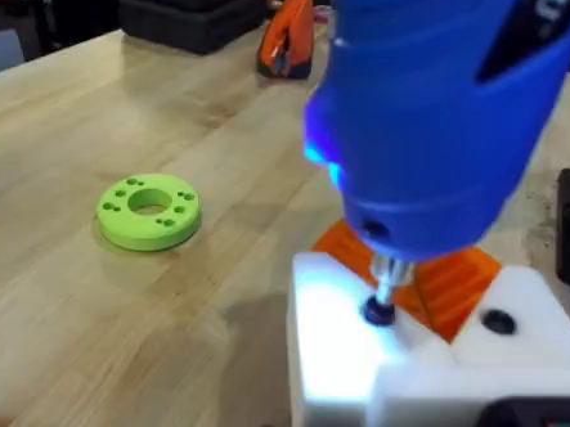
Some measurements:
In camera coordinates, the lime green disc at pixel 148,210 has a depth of 43 cm.
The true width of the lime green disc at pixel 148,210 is 8 cm.
